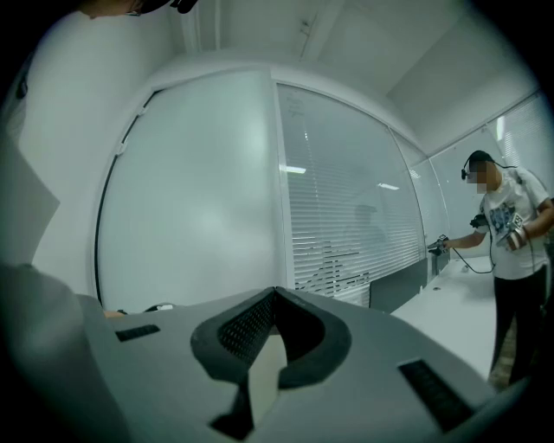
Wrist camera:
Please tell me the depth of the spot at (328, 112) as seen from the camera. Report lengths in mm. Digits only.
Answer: 738
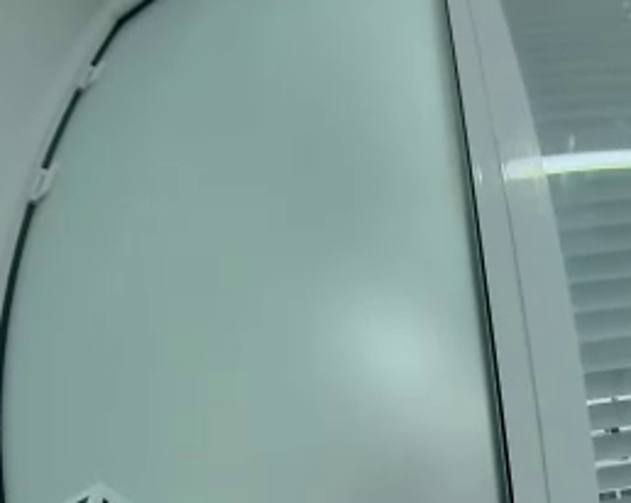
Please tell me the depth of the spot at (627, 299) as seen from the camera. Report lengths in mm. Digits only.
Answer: 193
